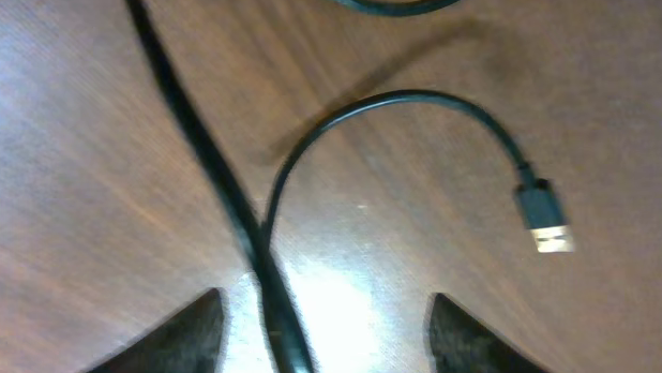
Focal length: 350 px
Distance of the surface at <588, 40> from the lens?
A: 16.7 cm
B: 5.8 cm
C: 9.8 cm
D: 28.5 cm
A: 16.7 cm
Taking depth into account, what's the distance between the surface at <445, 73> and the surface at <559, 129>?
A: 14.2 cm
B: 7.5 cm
B: 7.5 cm
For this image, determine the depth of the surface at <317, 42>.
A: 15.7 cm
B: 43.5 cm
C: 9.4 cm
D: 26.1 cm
A: 15.7 cm
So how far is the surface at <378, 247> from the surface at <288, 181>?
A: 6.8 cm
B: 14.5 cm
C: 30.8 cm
A: 6.8 cm
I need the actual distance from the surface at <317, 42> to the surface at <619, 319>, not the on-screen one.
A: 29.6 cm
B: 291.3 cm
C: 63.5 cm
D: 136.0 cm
A: 29.6 cm
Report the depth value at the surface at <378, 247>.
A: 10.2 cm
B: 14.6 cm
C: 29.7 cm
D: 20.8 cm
D: 20.8 cm
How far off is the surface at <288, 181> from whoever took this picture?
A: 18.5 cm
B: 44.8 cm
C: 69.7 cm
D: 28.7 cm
A: 18.5 cm
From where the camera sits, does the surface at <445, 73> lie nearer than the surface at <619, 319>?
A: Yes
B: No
A: Yes
